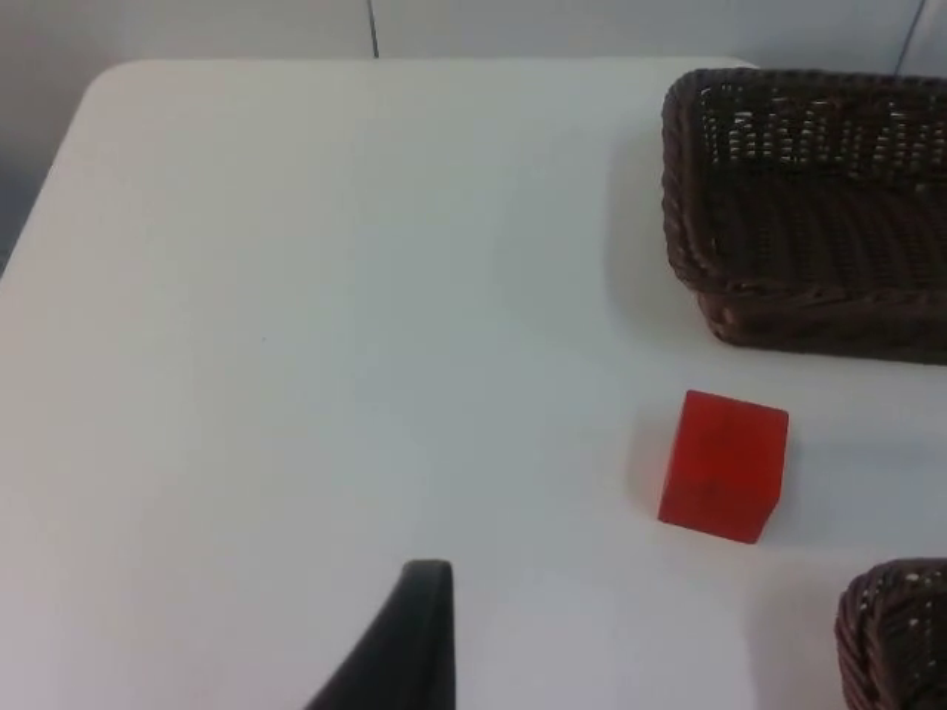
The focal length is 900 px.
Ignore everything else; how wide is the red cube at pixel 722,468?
Something like 5.0 cm.
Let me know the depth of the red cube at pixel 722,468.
I'd estimate 41.7 cm.
